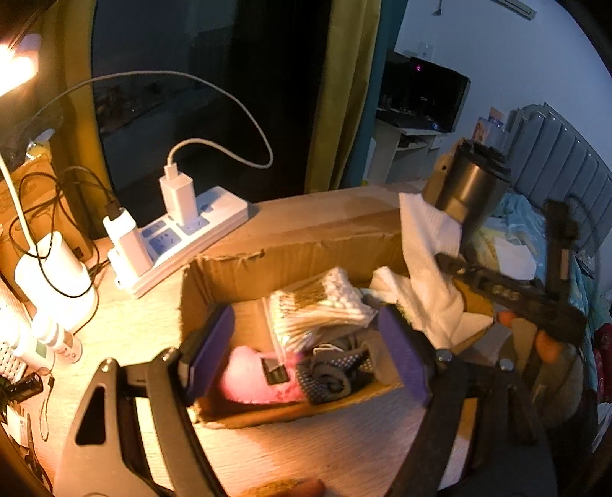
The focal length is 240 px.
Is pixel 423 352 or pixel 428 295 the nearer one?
pixel 423 352

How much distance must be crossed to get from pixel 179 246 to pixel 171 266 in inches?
0.98

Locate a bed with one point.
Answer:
(535, 229)

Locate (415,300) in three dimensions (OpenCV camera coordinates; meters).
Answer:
(0.106, 0.050, 0.200)

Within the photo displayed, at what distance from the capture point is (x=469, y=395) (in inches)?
2.21

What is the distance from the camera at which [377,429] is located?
15.1 cm

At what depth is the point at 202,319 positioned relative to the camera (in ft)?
0.619

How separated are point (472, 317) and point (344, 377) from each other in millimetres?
136

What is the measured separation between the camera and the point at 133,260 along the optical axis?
18.3 centimetres

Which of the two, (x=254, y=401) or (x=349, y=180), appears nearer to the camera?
(x=254, y=401)

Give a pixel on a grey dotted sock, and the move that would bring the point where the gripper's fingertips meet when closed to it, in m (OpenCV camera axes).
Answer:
(332,370), offset (0.020, 0.050, 0.014)

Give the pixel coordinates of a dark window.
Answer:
[214, 96]

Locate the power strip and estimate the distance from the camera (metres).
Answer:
[183,245], 0.237 metres

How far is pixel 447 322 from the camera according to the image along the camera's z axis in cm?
18.2

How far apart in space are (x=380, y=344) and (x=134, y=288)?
238 mm

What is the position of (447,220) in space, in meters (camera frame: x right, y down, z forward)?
(0.147, -0.027, 0.206)

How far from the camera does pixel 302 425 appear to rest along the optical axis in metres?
0.152

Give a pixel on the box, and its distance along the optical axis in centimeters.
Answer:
[214, 282], 19.6 centimeters

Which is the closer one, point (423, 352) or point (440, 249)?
point (423, 352)

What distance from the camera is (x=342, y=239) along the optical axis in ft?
0.682

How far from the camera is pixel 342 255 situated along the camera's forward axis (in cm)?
21.9

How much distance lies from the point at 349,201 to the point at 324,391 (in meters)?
0.303
